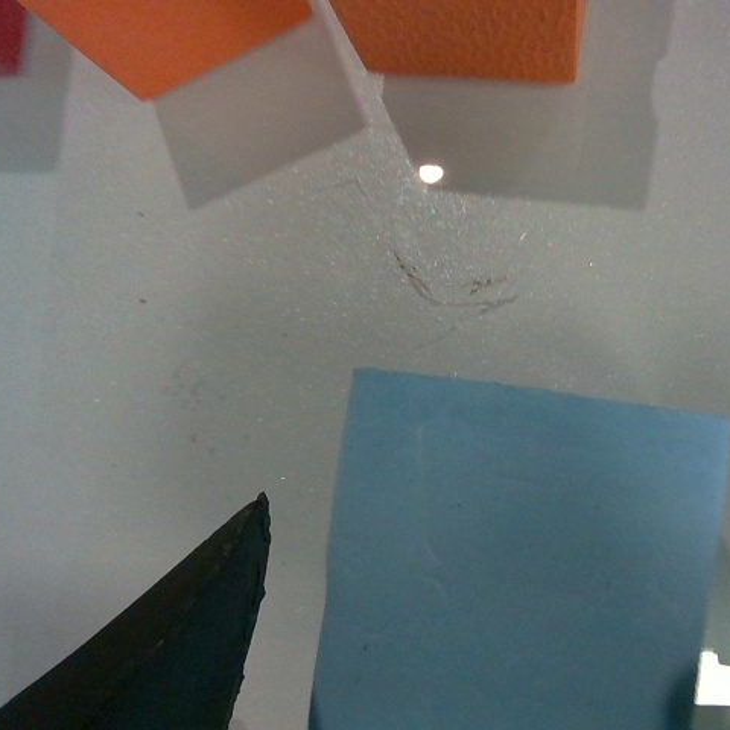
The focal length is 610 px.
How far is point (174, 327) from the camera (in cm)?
18.2
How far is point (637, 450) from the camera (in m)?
0.09
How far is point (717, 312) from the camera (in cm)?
15.4
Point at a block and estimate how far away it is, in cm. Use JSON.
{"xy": [481, 38], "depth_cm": 15.2}
